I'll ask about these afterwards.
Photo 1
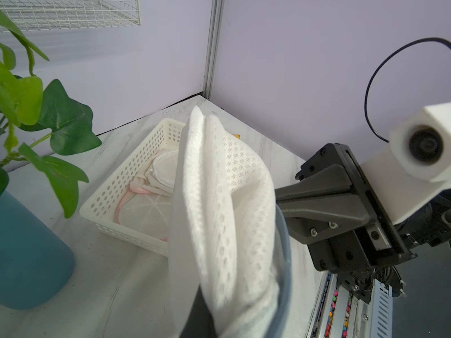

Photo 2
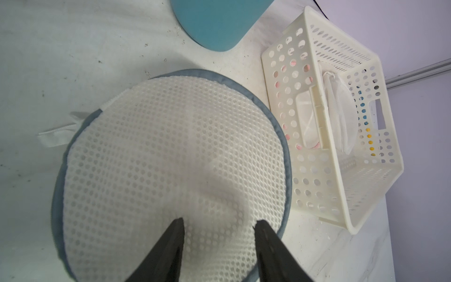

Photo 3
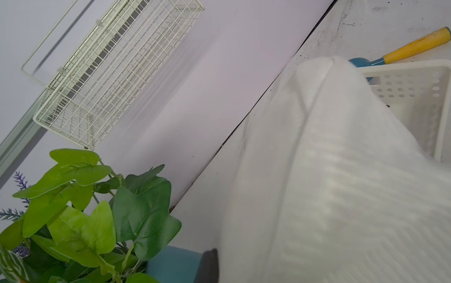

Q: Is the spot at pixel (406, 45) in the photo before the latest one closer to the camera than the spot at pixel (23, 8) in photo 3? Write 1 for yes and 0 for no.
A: 0
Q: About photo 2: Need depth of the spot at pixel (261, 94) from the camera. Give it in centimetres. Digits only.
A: 24.7
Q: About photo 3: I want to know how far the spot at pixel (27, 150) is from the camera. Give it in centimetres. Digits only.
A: 44.2
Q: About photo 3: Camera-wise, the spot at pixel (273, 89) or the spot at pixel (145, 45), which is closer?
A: spot at pixel (145, 45)
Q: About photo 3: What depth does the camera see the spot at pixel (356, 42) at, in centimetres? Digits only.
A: 53.8
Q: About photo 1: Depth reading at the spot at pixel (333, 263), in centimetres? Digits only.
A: 16.8
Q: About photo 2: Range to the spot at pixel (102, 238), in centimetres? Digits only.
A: 8.8
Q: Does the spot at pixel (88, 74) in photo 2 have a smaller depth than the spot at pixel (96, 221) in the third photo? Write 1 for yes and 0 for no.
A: 1
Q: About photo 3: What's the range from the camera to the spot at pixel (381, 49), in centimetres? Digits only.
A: 48.9
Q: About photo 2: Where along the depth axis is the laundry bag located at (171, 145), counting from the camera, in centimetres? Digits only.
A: 10.2
